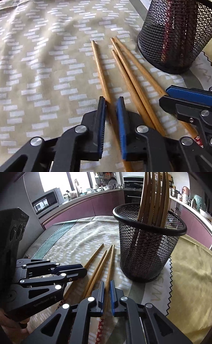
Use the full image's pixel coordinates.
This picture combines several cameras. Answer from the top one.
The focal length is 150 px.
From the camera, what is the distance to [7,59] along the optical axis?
139 millimetres

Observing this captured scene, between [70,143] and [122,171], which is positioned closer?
[70,143]

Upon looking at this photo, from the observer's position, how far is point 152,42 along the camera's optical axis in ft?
0.469

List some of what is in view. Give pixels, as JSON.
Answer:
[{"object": "mesh holder", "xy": [179, 30]}]

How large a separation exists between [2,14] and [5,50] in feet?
0.289

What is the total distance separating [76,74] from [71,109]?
0.037 meters

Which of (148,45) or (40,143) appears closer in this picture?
(40,143)

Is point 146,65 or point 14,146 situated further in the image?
point 146,65

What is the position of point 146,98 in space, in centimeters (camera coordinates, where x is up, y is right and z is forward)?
(-1.3, 4.0, 13.9)

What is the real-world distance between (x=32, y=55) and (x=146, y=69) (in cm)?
12.8

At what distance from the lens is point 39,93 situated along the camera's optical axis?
12.9cm

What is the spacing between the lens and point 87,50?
0.158m

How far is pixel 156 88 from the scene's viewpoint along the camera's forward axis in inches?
5.67

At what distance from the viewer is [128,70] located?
5.84 inches

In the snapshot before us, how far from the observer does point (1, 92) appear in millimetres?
122

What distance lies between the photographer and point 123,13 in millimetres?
197

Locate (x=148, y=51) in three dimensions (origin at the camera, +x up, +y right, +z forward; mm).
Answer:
(38, 47, 155)

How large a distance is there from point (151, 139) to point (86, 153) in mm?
36
